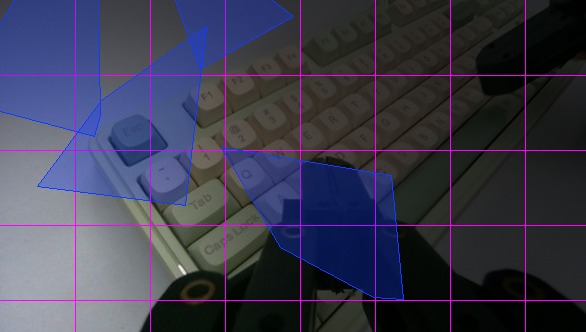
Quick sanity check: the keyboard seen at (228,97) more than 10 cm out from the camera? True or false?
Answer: True
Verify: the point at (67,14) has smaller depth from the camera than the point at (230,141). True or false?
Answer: False
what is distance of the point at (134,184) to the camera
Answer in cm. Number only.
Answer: 12.9
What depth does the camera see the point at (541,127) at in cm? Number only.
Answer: 22.3
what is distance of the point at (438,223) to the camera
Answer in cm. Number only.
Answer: 14.2
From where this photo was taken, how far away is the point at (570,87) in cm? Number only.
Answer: 25.8
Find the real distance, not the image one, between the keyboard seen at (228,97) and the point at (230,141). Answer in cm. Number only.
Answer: 3.0
